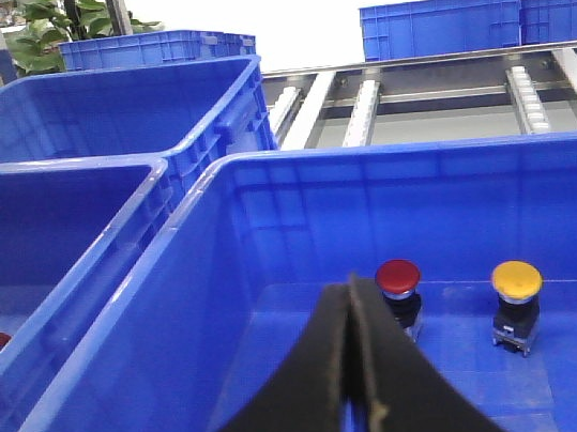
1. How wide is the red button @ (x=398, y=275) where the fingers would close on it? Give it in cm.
3.8
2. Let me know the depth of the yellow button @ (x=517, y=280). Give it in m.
0.431
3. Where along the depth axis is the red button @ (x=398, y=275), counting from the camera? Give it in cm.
45.8
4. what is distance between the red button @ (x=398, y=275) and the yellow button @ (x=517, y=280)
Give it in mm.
97
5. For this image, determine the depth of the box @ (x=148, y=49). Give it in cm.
159.8
